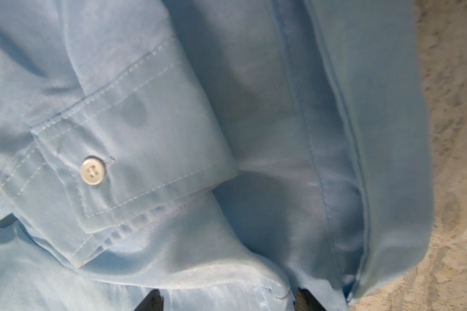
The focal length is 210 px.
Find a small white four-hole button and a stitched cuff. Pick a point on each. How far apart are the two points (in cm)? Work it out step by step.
Small white four-hole button: pixel (92, 171), depth ≈ 9.4 cm
Stitched cuff: pixel (147, 167), depth ≈ 9.1 cm
Gap in the image plane ≈ 2.6 cm
Depth gap = 9.4 − 9.1 = 0.3 cm
Straight-line distance = √(gap in the image plane² + depth gap²) = √(2.6² + 0.3²) = 2.6 cm
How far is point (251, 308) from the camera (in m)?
0.119
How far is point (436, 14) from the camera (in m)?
0.070
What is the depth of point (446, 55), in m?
0.073
